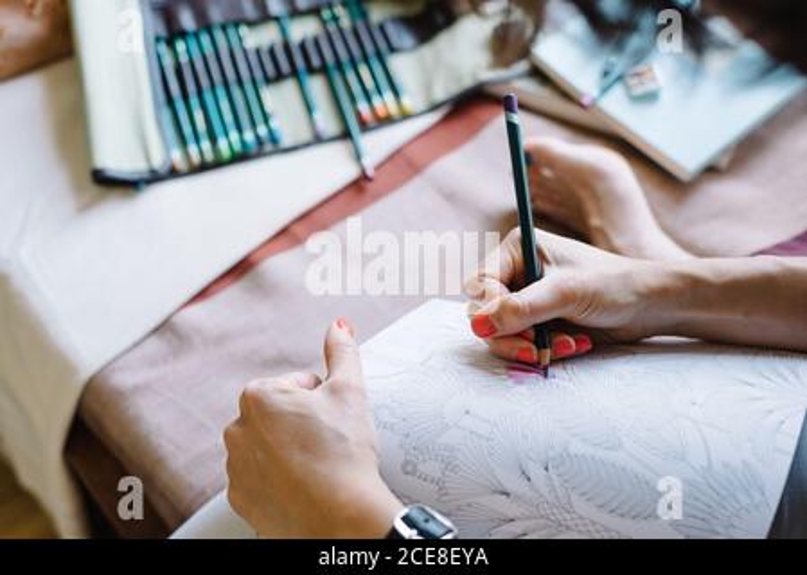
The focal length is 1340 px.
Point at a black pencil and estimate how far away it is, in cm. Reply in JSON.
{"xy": [525, 223], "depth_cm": 75.0}
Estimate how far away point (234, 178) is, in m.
0.900
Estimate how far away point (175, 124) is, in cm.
91.8
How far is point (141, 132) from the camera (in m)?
0.894
